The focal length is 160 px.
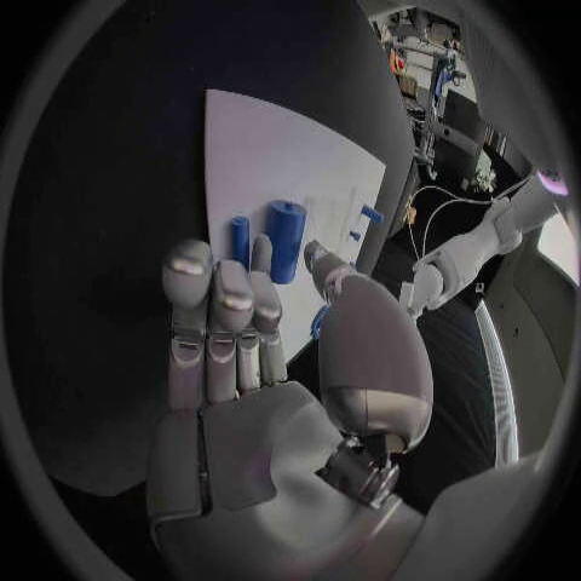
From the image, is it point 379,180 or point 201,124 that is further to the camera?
point 379,180

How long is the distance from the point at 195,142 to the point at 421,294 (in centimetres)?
51.4

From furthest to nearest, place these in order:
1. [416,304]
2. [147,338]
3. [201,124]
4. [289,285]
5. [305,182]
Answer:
[416,304] > [289,285] > [305,182] > [147,338] > [201,124]

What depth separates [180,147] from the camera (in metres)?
0.072

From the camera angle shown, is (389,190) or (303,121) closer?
(303,121)

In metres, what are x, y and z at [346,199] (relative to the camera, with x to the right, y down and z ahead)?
(0.094, -0.113, 0.228)

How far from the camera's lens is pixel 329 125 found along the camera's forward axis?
0.450ft

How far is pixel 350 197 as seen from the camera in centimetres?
23.3

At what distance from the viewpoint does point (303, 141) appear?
0.418 ft

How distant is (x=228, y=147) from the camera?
9.0 cm

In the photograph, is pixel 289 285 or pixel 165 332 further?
pixel 289 285

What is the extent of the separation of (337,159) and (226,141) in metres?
0.140

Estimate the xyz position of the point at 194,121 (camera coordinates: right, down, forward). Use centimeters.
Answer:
(-5.5, -8.1, 6.9)

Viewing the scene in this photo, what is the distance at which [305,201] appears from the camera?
0.169 m

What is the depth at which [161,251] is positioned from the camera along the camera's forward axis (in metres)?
0.093

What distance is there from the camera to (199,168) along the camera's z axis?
87 millimetres

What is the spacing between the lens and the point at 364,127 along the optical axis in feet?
0.584

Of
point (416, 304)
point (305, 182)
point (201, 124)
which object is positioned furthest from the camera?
point (416, 304)

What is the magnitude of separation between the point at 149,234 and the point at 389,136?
0.412 m

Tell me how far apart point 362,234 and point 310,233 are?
0.734 feet

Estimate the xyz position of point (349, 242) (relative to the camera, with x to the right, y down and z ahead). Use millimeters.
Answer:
(126, -76, 308)

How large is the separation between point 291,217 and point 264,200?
3.1 centimetres

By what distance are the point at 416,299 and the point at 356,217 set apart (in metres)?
0.283
